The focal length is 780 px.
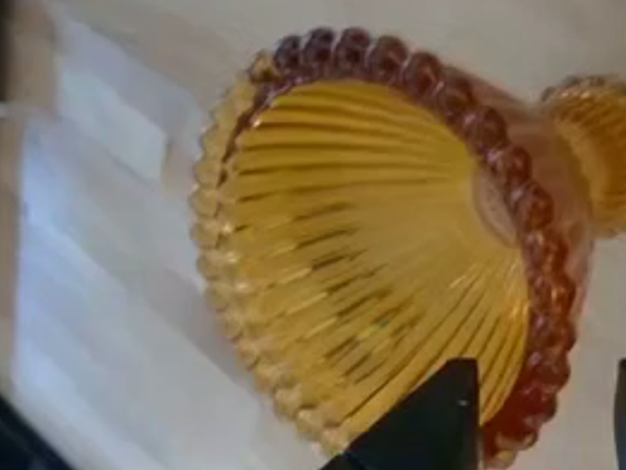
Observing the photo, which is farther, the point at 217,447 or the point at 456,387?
the point at 217,447

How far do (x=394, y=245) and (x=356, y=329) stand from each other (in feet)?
0.06

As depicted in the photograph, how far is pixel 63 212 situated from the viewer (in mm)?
636

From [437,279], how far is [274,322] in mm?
33

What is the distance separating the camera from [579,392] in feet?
1.20

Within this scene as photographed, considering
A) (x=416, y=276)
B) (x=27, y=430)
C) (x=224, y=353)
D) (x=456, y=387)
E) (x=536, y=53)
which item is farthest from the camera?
(x=27, y=430)

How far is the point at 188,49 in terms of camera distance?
262mm

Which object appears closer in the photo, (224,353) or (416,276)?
(416,276)

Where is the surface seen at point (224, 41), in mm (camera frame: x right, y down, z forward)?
(-26, -59, 250)

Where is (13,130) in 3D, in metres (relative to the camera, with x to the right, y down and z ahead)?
(-0.223, -0.079, 0.652)

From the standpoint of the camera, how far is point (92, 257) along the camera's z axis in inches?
24.82

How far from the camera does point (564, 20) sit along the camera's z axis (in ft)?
0.56

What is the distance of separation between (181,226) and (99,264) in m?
0.11

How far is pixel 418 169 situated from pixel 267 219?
30 mm

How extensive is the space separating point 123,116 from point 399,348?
0.44 metres

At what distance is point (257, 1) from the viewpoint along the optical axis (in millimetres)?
236

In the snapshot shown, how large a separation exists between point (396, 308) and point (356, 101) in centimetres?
4.0

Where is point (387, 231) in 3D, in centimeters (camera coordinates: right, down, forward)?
(1.5, -0.1, 14.9)

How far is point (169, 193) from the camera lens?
0.54 meters

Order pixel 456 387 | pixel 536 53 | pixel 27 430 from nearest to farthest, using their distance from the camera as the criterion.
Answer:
1. pixel 456 387
2. pixel 536 53
3. pixel 27 430

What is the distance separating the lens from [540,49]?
0.585 feet

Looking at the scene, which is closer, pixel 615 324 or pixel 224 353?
pixel 615 324

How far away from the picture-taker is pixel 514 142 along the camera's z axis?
0.10 m
